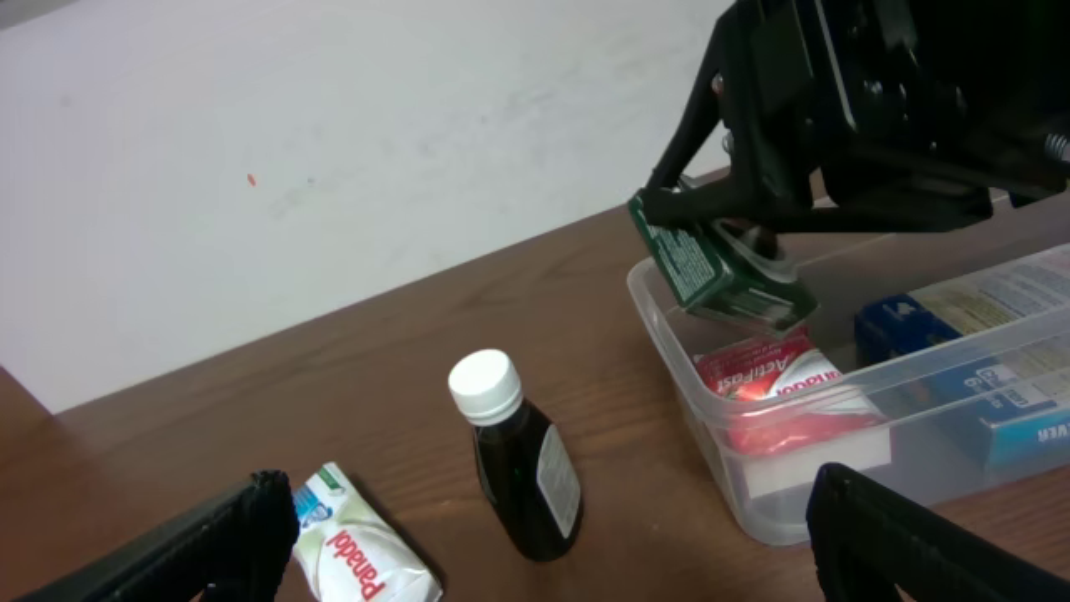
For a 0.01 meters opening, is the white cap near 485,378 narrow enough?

No.

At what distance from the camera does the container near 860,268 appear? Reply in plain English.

The distance between the lens and the container near 860,268 is 0.319 meters.

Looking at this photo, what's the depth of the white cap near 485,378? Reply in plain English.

The white cap near 485,378 sits 0.238 meters from the camera.

